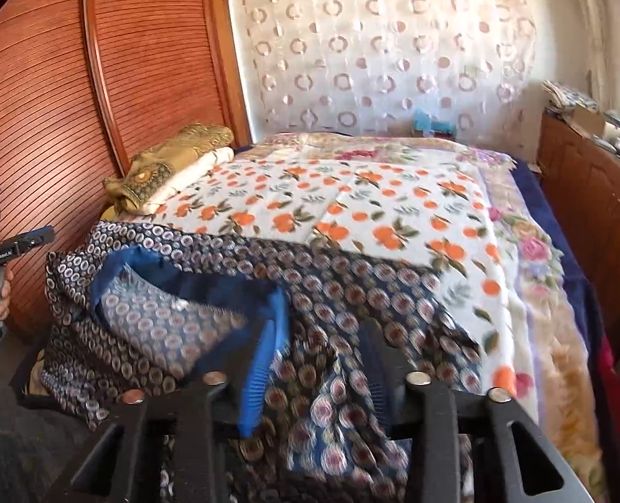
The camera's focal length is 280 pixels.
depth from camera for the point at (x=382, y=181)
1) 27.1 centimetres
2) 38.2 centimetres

2) 38.2 centimetres

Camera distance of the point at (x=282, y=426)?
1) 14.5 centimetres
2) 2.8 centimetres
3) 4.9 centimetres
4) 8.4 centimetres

1) 14.5 centimetres

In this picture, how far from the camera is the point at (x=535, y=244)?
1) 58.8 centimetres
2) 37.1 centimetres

1) 58.8 centimetres

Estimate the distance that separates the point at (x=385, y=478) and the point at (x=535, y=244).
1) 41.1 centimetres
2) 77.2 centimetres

2) 77.2 centimetres

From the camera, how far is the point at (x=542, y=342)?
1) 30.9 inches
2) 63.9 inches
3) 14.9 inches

3) 14.9 inches

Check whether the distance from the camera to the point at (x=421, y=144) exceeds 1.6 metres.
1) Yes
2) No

2) No

